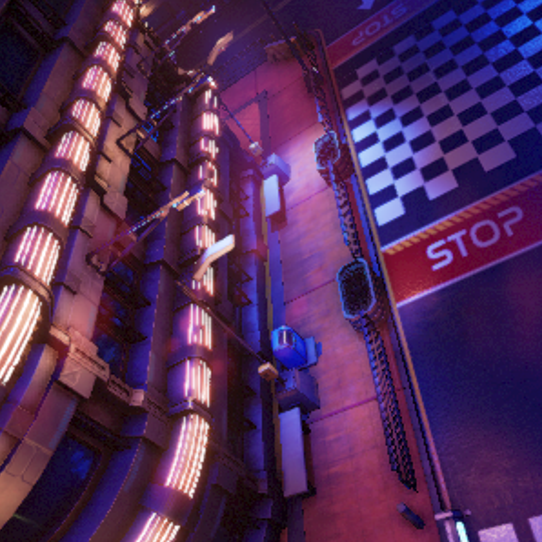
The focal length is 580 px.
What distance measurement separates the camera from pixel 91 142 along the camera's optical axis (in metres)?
13.4

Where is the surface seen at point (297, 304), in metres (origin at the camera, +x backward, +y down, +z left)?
(-19.75, 1.21, -0.84)

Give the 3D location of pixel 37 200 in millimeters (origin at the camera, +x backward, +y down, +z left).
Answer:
(-11308, -1341, 4619)

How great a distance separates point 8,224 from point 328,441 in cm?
971

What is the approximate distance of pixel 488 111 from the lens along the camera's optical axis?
20.9 m

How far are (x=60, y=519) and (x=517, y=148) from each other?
54.6ft

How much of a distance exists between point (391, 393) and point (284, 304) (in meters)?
5.84

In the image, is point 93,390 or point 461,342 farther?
point 461,342

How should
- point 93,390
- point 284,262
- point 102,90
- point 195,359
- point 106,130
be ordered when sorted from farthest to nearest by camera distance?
point 284,262 → point 106,130 → point 102,90 → point 195,359 → point 93,390

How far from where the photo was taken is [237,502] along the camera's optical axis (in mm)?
14024

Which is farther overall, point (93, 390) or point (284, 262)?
point (284, 262)

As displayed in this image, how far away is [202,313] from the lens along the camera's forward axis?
1440 cm

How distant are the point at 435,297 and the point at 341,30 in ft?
65.5

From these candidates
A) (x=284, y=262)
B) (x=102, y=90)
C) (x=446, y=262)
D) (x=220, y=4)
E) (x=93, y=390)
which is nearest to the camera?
(x=93, y=390)

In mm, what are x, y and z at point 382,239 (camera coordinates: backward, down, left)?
(-19736, -970, -3646)

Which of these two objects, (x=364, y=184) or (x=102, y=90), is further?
(x=364, y=184)

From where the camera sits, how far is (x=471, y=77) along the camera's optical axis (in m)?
22.7

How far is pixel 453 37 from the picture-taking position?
25.1m

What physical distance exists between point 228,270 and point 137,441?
967cm

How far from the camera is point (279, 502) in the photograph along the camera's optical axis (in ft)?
48.0

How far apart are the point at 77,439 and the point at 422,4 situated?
25612mm

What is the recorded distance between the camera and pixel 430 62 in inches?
980

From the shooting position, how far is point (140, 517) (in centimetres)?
1099
